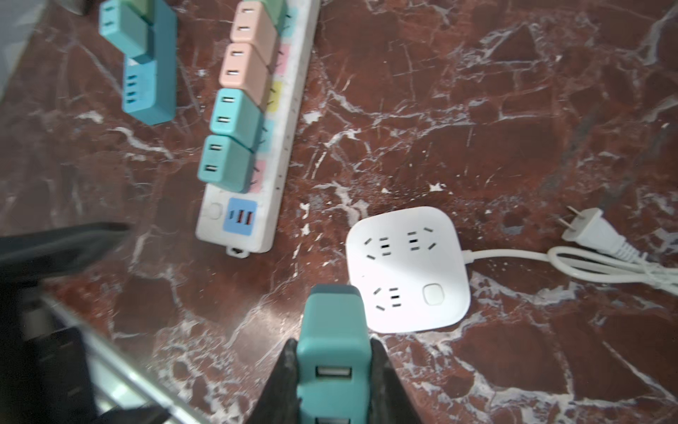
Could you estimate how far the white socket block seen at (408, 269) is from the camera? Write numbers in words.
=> twenty-one centimetres
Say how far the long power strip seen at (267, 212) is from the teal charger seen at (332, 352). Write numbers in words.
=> eighteen centimetres
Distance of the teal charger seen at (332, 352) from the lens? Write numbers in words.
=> eight centimetres
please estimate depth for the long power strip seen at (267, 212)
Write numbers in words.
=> twenty-five centimetres
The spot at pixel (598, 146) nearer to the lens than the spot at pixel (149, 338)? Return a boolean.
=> true
